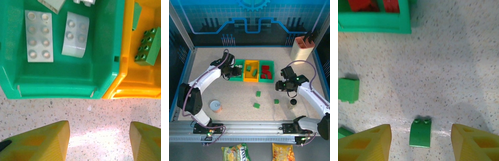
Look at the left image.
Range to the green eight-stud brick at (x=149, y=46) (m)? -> 0.217 meters
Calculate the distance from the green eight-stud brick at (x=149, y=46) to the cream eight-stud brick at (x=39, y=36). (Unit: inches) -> 6.7 inches
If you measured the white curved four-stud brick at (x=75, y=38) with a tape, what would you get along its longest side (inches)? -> 2.4 inches
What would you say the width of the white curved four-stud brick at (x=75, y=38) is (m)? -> 0.031 meters
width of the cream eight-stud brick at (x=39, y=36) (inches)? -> 1.2 inches
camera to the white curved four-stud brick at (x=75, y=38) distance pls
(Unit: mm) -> 184 millimeters
